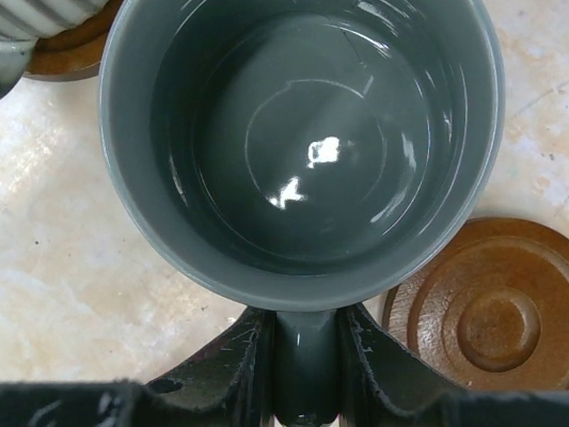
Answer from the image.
camera to pixel (82, 156) distance pls
A. 0.222 meters
B. 0.849 meters
C. 0.434 meters
D. 1.660 meters
A
I wonder if pixel (285, 209) is further away from the camera than pixel (20, 146).
A. Yes
B. No
B
Which object, pixel (178, 119) or pixel (6, 172), has more distance to the camera?
A. pixel (6, 172)
B. pixel (178, 119)
A
how far apart pixel (285, 209) and pixel (457, 323)
A. 0.124 meters
B. 0.035 meters
C. 0.066 meters
D. 0.019 meters
A
What's the depth of pixel (462, 243) in this frame?
A. 0.087 meters
B. 0.208 meters
C. 0.134 meters
B
Let me know the depth of pixel (457, 323).
A. 0.096 meters
B. 0.210 meters
B
